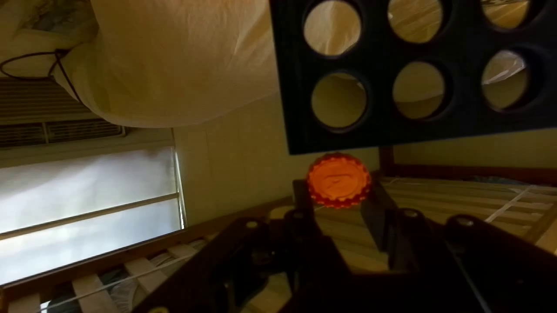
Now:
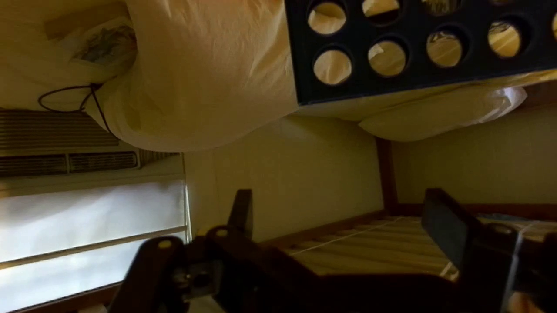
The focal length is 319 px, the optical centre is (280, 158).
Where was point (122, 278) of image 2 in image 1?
[115, 248]
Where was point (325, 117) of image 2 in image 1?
hidden
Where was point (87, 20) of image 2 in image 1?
out of view
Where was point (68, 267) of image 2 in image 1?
[59, 238]
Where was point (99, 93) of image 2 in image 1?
[66, 61]
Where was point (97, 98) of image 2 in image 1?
[64, 68]
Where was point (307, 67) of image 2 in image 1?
[302, 105]
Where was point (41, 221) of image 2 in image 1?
[25, 194]
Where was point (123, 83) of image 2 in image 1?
[89, 55]
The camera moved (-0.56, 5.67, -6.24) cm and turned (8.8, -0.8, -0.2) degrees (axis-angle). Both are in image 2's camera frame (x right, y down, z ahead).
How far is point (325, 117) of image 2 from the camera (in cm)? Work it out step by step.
In image 1: hidden, so can't triangulate
Estimated depth ~ 185.1 cm
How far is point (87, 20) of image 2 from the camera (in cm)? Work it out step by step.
In image 1: out of view, so can't triangulate
Estimated depth ~ 49.0 cm
